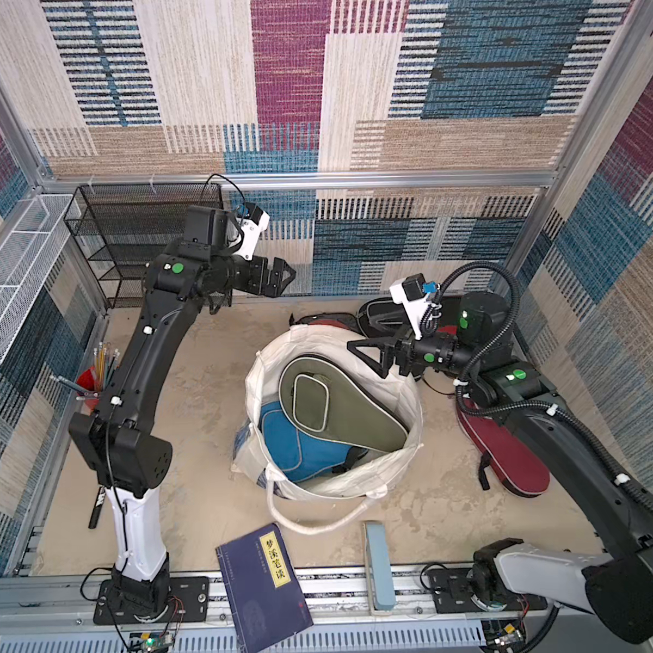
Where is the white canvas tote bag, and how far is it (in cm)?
(363, 364), 65.5 cm
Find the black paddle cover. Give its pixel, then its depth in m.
(381, 317), 0.722 m
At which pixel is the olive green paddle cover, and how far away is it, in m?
(322, 401), 0.832 m
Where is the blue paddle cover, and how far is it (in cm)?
(301, 456), 87.9 cm
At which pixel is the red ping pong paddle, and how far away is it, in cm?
(320, 322), 115.2 cm
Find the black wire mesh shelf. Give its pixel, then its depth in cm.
(125, 226), 107.5 cm
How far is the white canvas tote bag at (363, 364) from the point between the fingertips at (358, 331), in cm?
7.2
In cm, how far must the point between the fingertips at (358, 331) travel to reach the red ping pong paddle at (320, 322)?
45.0
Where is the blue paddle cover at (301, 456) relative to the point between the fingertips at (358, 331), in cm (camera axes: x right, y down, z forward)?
-9.0, 26.3, 17.6
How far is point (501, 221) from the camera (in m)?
1.082
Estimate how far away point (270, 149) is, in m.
0.918
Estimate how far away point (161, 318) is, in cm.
53.2
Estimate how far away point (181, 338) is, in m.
0.560
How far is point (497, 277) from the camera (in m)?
1.222
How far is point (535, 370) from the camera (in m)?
0.544
